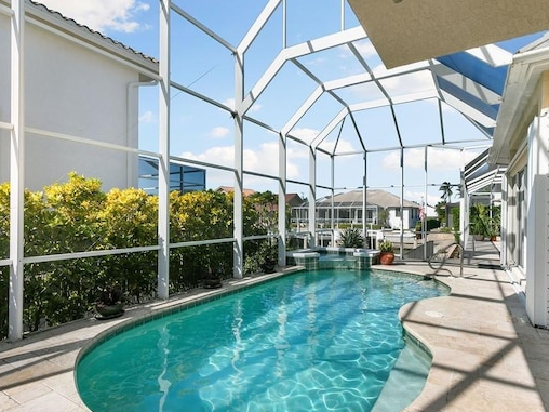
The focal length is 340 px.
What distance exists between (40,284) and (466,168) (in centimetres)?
1233

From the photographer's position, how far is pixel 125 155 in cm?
980

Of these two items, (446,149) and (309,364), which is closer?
(309,364)

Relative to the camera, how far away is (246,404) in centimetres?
356

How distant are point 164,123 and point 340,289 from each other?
5.86 metres

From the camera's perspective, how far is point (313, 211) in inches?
528

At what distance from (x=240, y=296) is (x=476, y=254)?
1039 cm

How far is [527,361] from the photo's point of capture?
145 inches

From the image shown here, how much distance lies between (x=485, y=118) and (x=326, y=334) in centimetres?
825

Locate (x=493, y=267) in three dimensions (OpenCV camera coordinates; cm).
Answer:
(682, 192, 1019)

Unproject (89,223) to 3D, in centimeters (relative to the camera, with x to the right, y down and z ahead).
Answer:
(-315, 30, 595)

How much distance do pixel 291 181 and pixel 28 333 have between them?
27.6ft

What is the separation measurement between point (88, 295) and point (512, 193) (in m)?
10.9

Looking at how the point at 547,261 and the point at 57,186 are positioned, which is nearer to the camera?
the point at 547,261

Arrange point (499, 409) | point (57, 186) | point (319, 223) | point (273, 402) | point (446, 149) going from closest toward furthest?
1. point (499, 409)
2. point (273, 402)
3. point (57, 186)
4. point (446, 149)
5. point (319, 223)

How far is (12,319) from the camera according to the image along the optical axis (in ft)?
15.3

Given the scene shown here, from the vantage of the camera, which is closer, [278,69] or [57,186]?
[57,186]

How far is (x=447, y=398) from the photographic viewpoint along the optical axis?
2.95m

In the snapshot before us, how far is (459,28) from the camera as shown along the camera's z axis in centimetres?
289

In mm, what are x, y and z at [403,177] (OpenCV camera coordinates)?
(4825, -1038, 12454)

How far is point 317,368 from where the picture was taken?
4.38m

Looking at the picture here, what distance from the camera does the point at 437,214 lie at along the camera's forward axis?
34.3 m

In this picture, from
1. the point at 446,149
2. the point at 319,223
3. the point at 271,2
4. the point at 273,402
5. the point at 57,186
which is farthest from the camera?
the point at 319,223
